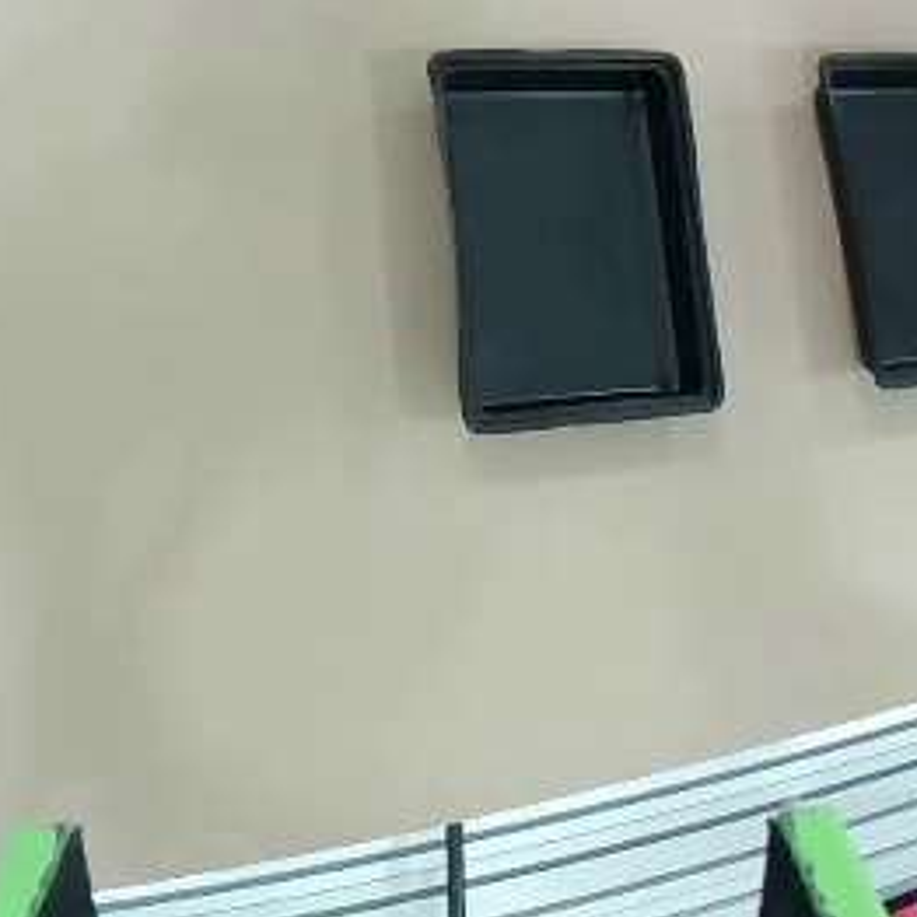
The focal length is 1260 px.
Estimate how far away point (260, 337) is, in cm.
60.7
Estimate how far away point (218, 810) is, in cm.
59.5
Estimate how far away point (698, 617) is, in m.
0.66
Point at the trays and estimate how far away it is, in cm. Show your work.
Pixel: (575, 236)
Edge pixels: (559, 52), (594, 422)
Span in the image = √((594 - 559)² + (422 - 52)²) = 372 px
Actual span ≈ 19.1 cm
Distance from the camera = focal length × actual span / span in the image = 1260 × 19.1 / 372 = 64.7 cm
